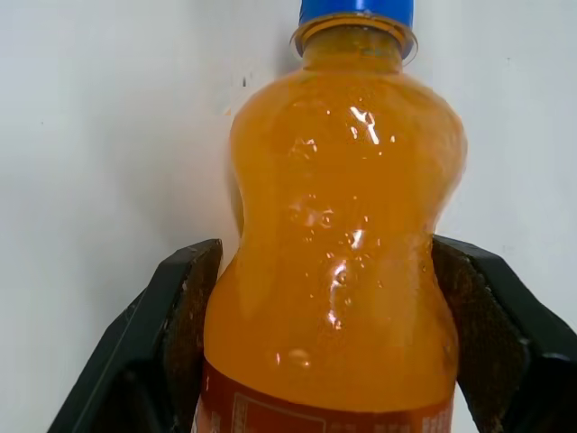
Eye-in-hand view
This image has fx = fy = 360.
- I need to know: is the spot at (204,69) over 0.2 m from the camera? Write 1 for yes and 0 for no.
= 0
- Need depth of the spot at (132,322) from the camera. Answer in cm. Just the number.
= 6.2
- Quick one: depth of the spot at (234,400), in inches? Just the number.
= 2.6
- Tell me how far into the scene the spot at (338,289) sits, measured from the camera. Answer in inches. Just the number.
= 2.7
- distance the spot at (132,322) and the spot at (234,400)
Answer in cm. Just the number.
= 2.4
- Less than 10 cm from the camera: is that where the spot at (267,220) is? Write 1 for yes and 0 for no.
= 1
